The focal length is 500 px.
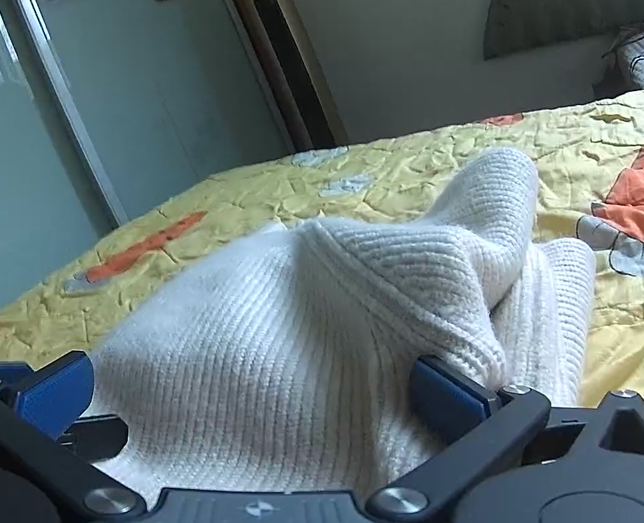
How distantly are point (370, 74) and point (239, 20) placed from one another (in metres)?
0.504

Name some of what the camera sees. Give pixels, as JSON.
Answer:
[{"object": "garment", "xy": [297, 328]}]

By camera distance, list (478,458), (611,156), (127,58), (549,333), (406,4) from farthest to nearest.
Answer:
(406,4) → (127,58) → (611,156) → (549,333) → (478,458)

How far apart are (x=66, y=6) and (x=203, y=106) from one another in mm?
517

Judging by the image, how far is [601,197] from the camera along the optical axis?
0.325 meters

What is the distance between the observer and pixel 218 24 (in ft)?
4.879

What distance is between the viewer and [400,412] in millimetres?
124

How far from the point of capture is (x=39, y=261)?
97.8 centimetres

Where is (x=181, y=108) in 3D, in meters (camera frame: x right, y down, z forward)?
(-0.396, -0.437, 1.331)

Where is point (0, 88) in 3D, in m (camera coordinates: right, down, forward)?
(-0.710, -0.388, 0.890)

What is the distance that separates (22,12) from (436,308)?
122.2 centimetres

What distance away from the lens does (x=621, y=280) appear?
0.225 metres

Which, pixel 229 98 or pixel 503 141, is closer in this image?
pixel 503 141

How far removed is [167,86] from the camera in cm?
129.1

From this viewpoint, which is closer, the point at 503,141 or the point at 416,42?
the point at 503,141

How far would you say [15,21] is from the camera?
0.909 meters

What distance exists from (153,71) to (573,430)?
1.387m

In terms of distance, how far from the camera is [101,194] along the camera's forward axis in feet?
3.638
